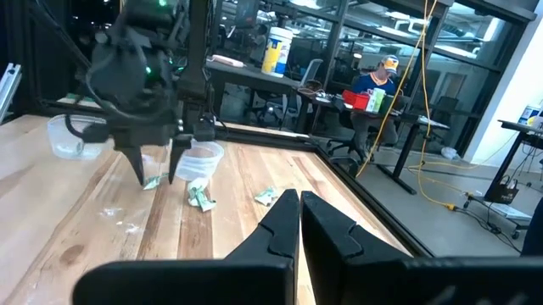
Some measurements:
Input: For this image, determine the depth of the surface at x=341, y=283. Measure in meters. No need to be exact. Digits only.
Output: 0.06
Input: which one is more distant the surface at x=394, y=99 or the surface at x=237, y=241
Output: surface at x=394, y=99
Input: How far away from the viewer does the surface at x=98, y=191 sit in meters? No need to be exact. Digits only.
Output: 0.40
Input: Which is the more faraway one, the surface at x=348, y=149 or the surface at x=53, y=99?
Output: surface at x=348, y=149
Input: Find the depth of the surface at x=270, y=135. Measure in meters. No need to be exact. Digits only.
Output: 0.82
